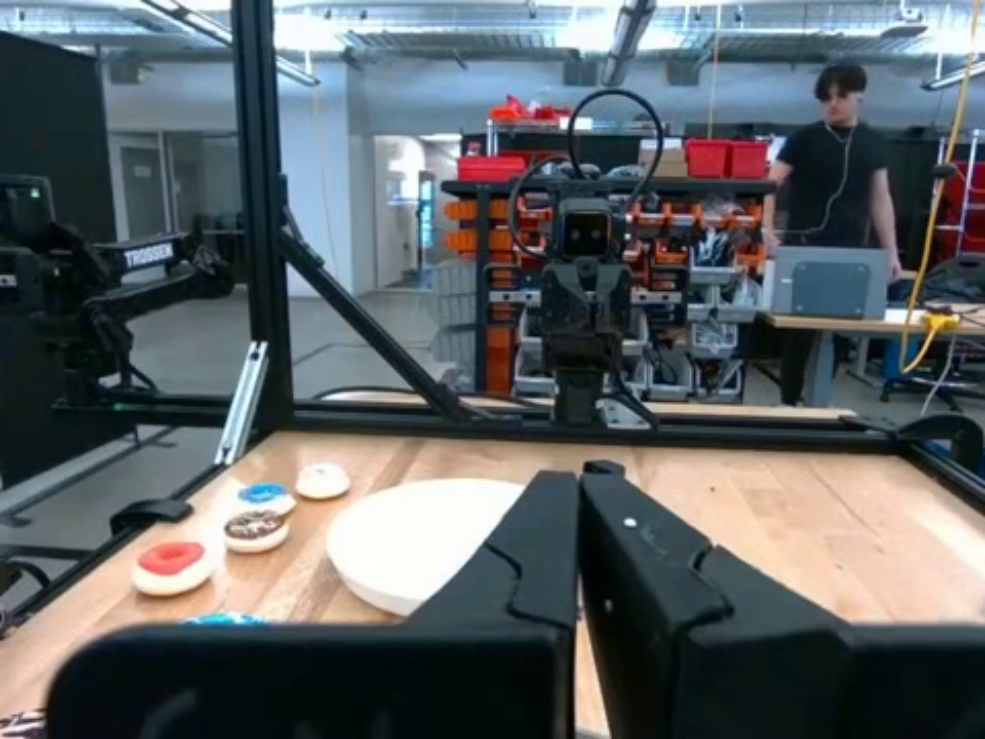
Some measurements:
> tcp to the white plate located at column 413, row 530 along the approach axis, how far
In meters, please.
0.350 m ahead.
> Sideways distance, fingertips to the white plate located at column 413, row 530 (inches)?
3.5 in left.
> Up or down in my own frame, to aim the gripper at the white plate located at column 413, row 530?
Shift down.
